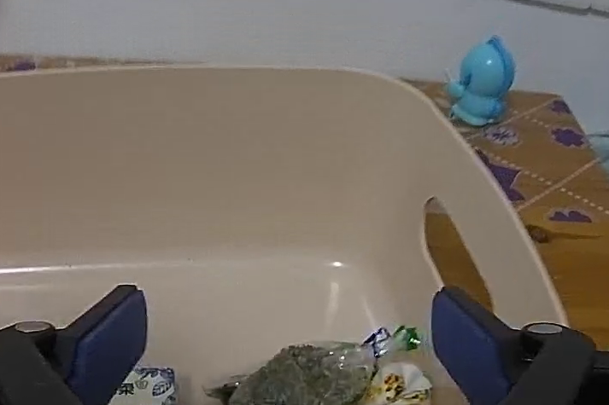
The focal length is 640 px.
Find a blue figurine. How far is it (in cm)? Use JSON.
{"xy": [489, 66], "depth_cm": 45.8}
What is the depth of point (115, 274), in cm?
31.7
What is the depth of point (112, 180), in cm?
29.7
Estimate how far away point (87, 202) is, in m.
0.300
